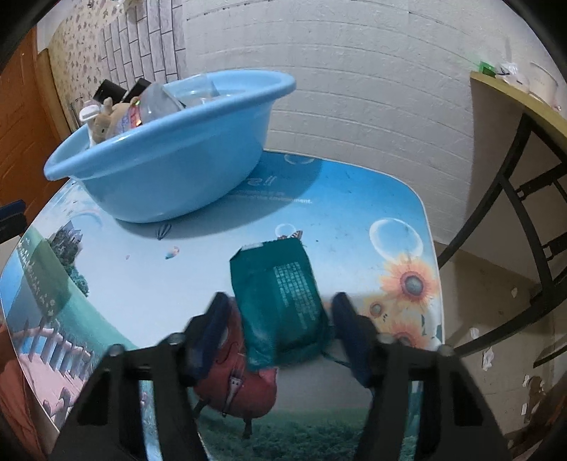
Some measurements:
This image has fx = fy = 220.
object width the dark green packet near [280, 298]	4.7cm
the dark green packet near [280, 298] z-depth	11.9cm
